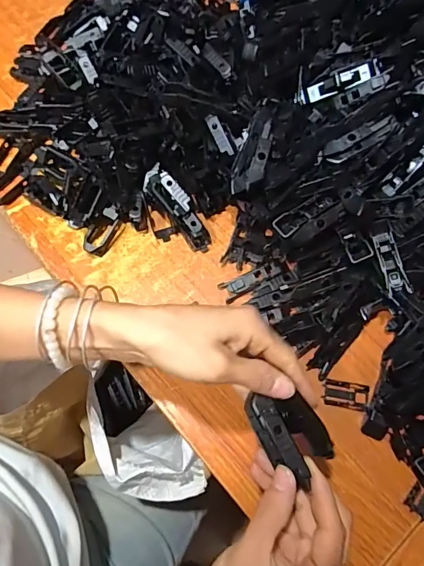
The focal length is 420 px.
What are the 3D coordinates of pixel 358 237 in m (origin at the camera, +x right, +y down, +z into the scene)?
(0.128, -0.040, 0.371)

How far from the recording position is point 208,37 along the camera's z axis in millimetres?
447

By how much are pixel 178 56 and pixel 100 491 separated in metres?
0.47

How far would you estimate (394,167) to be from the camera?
0.39 m

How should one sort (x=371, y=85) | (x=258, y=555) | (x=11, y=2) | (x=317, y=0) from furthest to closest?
(x=11, y=2) → (x=317, y=0) → (x=371, y=85) → (x=258, y=555)

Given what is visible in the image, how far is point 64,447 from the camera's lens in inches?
19.59

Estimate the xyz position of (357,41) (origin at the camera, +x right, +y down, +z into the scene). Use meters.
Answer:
(0.142, -0.236, 0.417)

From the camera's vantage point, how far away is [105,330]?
27.3 centimetres

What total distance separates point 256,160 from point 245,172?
0.02 metres

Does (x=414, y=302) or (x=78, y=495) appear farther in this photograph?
(x=78, y=495)

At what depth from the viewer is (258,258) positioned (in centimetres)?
40.8

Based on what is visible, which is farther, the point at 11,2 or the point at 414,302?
the point at 11,2

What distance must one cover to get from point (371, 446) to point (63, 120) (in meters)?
0.43

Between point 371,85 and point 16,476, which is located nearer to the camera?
point 16,476

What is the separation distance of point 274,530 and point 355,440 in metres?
0.15

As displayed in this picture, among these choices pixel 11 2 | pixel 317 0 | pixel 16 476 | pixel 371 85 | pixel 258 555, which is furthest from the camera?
pixel 11 2

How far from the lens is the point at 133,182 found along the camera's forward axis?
1.372 ft

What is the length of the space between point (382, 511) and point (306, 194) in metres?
0.27

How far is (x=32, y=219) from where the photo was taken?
0.44 m

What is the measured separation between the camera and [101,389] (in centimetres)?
63.0

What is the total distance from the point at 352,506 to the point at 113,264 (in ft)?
0.99

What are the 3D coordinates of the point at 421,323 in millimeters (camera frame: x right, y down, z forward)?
(176, 34, 356)

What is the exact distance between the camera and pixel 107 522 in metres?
0.44
